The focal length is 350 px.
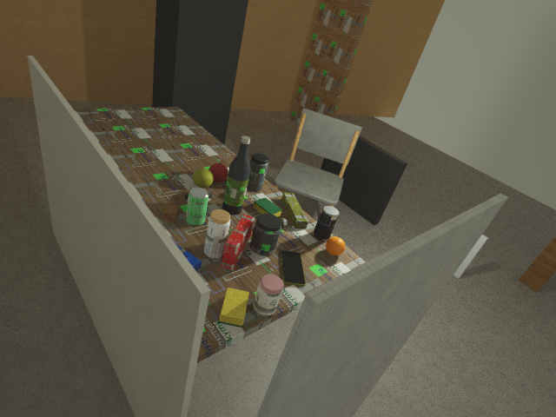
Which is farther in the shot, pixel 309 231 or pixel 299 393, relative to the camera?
pixel 309 231

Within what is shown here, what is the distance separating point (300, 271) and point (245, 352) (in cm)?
79.5

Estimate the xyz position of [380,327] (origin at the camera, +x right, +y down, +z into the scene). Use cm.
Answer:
(23.3, 27.0, 78.6)

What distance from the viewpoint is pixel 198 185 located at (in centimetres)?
138.8

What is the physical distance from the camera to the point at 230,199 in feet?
4.194

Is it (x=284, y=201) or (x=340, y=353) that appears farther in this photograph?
(x=284, y=201)

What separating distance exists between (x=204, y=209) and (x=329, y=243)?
453 mm

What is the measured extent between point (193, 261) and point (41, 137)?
123.4 cm

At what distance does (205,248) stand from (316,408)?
54.3 cm

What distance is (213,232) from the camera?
1.038 meters

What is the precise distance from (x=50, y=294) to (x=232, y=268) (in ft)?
3.926

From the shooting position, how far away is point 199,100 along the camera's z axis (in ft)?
9.148

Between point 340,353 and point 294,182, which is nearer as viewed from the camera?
point 340,353

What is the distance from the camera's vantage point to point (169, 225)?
3.874 ft

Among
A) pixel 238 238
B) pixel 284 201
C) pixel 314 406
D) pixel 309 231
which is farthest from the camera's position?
pixel 284 201

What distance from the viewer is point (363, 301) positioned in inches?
22.19

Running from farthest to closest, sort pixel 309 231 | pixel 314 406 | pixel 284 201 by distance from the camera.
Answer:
pixel 284 201 → pixel 309 231 → pixel 314 406

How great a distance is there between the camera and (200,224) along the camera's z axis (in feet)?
3.978

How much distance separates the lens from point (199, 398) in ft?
4.842

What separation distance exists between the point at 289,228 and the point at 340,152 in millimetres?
1273

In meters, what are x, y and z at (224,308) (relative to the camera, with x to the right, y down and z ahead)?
(-0.139, 0.261, 0.903)

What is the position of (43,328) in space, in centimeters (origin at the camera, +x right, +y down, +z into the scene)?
(-105.8, 54.2, 156.3)

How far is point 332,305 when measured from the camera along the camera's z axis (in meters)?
0.474
